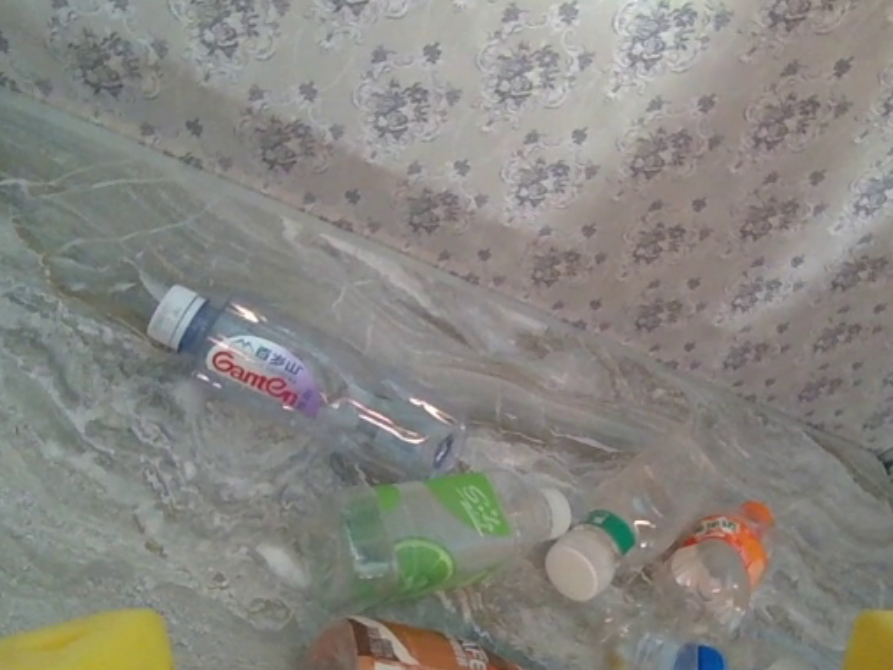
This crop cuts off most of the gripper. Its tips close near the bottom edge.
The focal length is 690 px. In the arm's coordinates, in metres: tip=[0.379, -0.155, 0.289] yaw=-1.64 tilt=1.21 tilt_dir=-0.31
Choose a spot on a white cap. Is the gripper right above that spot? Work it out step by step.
White cap: pixel (176, 317)
Where the gripper would land: below the picture
Offset right in the picture ≈ -0.060 m
Offset up in the picture ≈ 0.225 m
Picture right, in the arm's axes = (cos(yaw), sin(yaw)) = (cos(-1.64), sin(-1.64)) = (-0.069, -0.998)
Picture up, in the arm's axes = (-sin(yaw), cos(yaw)) = (0.998, -0.069)
Move = offset right × picture right + offset up × picture up = -0.060 × (-0.069, -0.998) + 0.225 × (0.998, -0.069) = (0.229, 0.044) m
New position = tip + move = (0.379, -0.155) + (0.229, 0.044) = (0.608, -0.111) m
Length of the move = √(0.229² + 0.044²) = 0.233 m
Lined up (within 0.02 m)? 0.233 ≥ 0.02, so no
